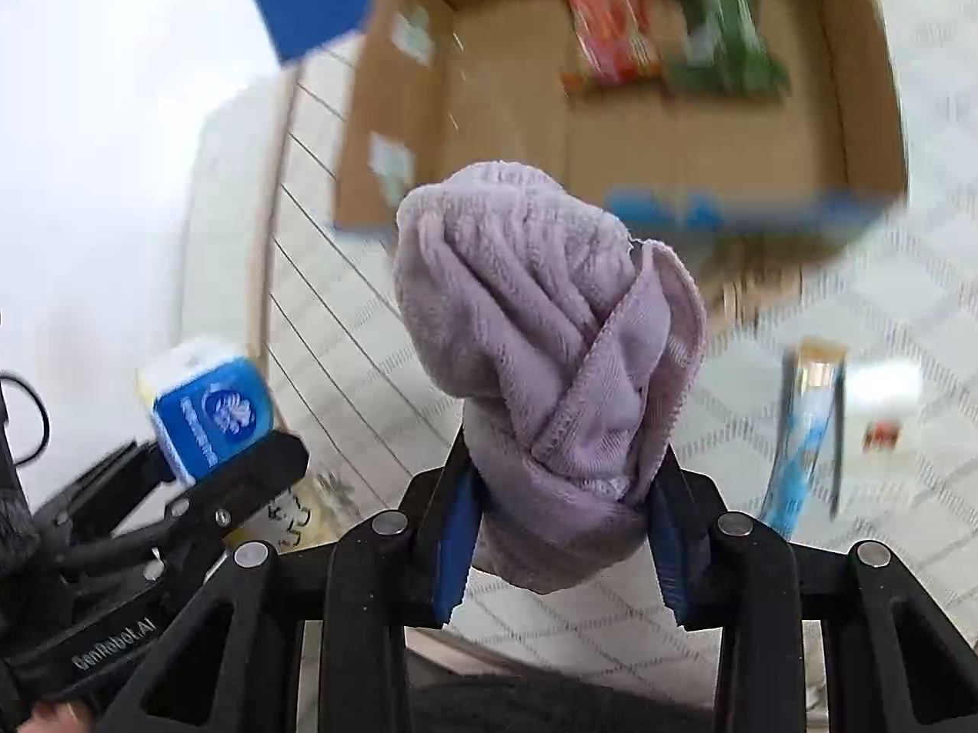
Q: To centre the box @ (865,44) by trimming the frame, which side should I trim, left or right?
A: left
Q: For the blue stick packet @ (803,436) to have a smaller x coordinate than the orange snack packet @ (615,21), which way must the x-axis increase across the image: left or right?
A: left
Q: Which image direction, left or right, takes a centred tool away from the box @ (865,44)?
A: left
